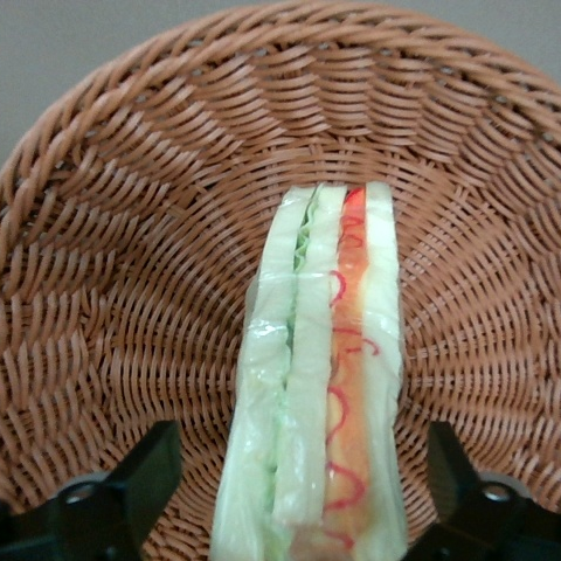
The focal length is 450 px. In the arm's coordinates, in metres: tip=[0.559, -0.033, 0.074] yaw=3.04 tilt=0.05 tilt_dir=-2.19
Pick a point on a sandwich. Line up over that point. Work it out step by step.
Sandwich: pixel (320, 386)
Going straight down, the gripper lands at: (307, 431)
Error right in the image ~ 0.005 m
Error up in the image ~ 0.027 m
Image right, in the arm's axes = (cos(yaw), sin(yaw)) = (cos(3.04), sin(3.04)) = (-0.995, 0.101)
Image up, in the arm's axes = (-sin(yaw), cos(yaw)) = (-0.101, -0.995)
Move = error right * image right + error up * image up = 0.005 * (-0.995, 0.101) + 0.027 * (-0.101, -0.995) = (-0.008, -0.026) m
Goal = tip + move = (0.559, -0.033) + (-0.008, -0.026) = (0.551, -0.059) m
Distance to move = sqrt((-0.008)**2 + (-0.026)**2) = 0.027 m
Already lined up (within 0.02 m)? 0.027 >= 0.02, so no
